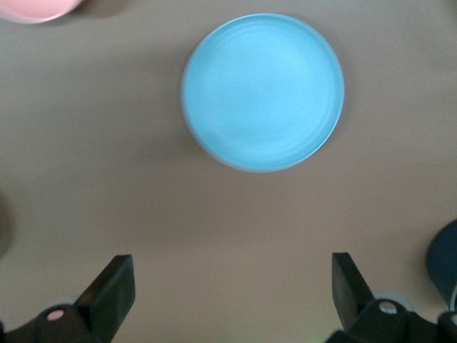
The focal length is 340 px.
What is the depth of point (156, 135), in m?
0.467
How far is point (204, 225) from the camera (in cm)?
51.3
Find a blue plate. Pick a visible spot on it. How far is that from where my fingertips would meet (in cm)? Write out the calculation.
Where the fingertips would meet: pixel (234, 258), depth ≈ 16.4 cm
Blue plate: pixel (263, 92), depth ≈ 44.4 cm
Forward = object depth - fingertip depth = 44.4 - 16.4 = 28.0 cm
Right of the fingertips ≈ 2.0 cm
Down from the fingertips ≈ -11.6 cm
Total distance = √(forward² + right² + down²) = √(28.0² + 2.0² + (-11.6)²) = 30.4 cm
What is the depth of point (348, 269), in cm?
12.9
